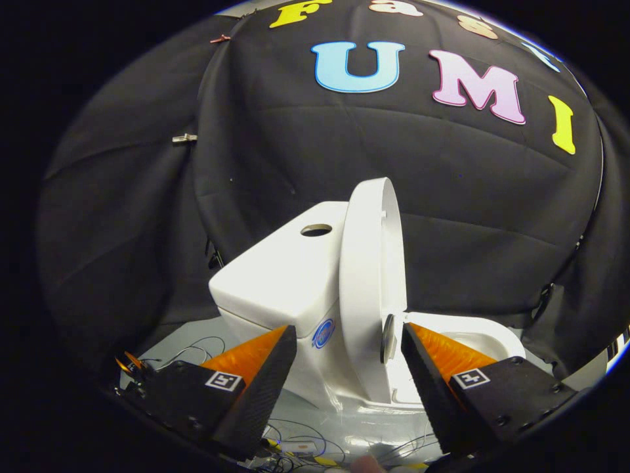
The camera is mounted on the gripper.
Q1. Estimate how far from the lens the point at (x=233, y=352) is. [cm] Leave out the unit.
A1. 11.1

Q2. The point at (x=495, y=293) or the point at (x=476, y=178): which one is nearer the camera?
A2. point at (x=476, y=178)

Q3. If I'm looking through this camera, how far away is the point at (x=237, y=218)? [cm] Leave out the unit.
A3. 96.9

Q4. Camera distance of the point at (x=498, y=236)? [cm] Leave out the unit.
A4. 59.2

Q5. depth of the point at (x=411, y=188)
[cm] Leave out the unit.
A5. 65.0

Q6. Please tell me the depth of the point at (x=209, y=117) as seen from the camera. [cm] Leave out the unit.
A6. 68.1

